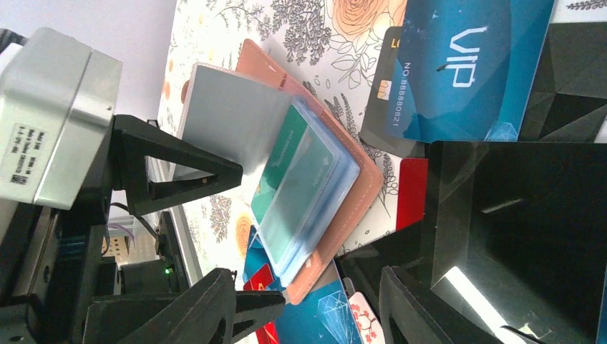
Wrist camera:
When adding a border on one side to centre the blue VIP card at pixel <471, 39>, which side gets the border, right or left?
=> right
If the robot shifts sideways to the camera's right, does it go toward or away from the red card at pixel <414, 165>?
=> toward
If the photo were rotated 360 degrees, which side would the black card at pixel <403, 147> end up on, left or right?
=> right
